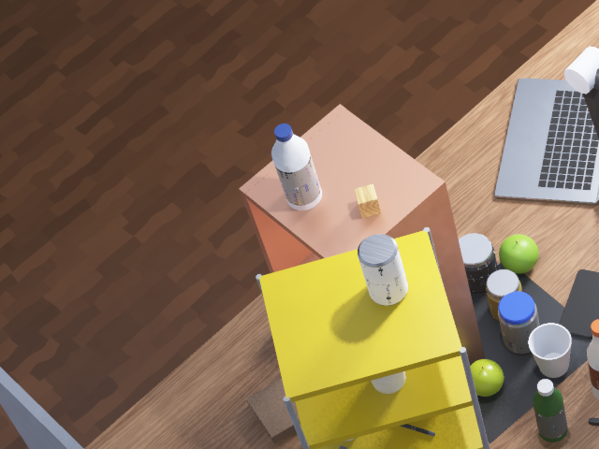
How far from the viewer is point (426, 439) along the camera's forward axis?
3337mm

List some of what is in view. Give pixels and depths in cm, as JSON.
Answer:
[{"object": "cup", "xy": [551, 349], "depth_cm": 377.1}, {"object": "bottle", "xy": [549, 412], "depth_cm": 357.3}]

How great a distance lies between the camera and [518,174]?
4043 mm

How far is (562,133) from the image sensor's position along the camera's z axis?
4.082 meters

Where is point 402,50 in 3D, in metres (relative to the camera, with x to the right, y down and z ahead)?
(0.300, -0.506, 5.474)

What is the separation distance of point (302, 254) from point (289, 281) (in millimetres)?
451

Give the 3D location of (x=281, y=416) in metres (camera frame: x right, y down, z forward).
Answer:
(-0.037, 0.386, 3.790)

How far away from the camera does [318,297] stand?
3.164 metres

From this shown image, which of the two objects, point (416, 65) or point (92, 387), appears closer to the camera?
point (92, 387)

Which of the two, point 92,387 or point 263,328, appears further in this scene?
point 92,387

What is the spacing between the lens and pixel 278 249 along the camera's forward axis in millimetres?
3577

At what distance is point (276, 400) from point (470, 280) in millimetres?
467

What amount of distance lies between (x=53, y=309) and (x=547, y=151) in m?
1.691

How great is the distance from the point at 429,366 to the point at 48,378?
6.659 ft

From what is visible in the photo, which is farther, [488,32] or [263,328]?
[488,32]

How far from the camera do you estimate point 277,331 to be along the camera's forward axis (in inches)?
123.65

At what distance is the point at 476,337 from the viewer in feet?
12.258

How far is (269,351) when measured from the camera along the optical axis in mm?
3920
